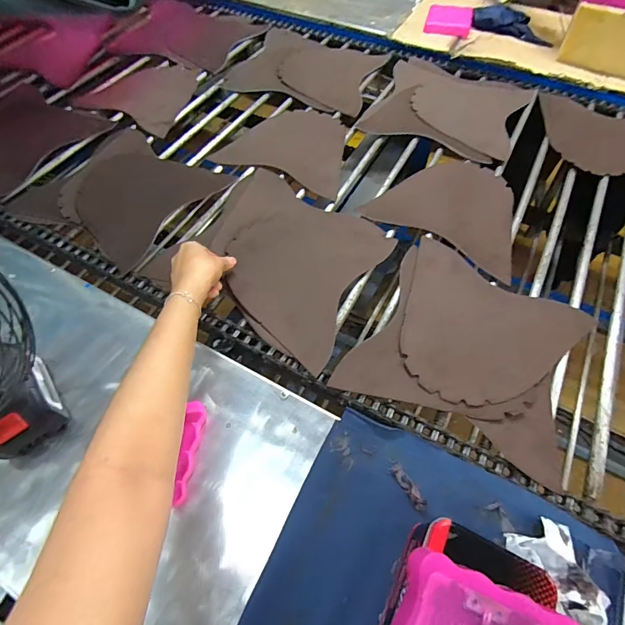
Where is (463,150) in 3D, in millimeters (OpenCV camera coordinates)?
(288, -309, 723)

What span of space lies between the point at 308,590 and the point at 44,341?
0.421 metres

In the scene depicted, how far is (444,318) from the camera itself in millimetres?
529

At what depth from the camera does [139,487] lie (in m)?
0.275

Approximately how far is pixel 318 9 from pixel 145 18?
1.493 feet

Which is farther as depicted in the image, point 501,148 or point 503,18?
point 503,18

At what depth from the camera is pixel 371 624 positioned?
13.34 inches

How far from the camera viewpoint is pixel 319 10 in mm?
1023

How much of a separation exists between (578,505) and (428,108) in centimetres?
72.6

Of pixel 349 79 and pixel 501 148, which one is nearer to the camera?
pixel 501 148

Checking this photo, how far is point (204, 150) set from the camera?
72.7 centimetres

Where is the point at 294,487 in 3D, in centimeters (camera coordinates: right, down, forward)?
(-2.0, 18.7, 40.7)

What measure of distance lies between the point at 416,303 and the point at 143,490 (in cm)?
40.1

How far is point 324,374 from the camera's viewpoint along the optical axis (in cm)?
48.8

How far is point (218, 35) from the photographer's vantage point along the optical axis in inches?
36.65

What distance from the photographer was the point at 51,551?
231mm

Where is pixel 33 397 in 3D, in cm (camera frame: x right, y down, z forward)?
(-29.4, 8.9, 39.8)

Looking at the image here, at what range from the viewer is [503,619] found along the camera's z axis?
0.244 meters

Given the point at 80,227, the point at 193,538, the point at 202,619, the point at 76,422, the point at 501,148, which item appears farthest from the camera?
the point at 501,148

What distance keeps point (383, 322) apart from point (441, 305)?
88 mm

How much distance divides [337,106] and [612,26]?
1.795 feet

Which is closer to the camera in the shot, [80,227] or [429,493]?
[429,493]

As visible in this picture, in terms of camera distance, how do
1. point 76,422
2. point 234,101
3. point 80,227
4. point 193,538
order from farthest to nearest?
1. point 234,101
2. point 80,227
3. point 76,422
4. point 193,538
